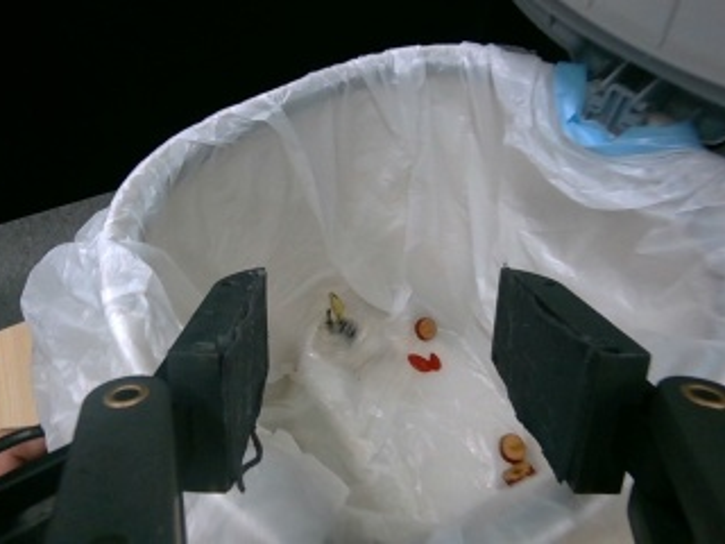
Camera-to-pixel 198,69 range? 107.1cm.
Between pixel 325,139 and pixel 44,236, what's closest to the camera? Pixel 325,139.
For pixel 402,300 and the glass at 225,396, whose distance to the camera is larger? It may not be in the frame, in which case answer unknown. unknown
